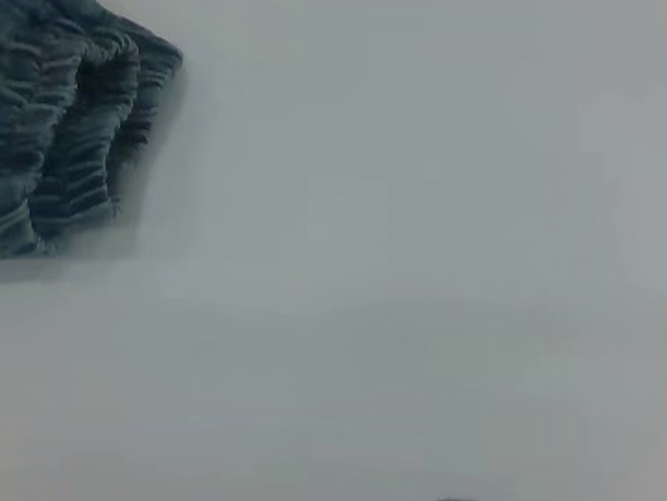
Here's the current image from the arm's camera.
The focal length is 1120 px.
**Using depth, how far is the waistband at x=58, y=130 from the spot at x=379, y=276? Give it in millimeters. Leave out the unit.**
152

**From where this photo was taken, how far away is the waistband at x=58, y=130? Give it in millimeters. Leave out the unit.**
483

**Identify whichever of the spot at x=39, y=159 and the spot at x=647, y=126 lies farther from the camera.**
spot at x=647, y=126

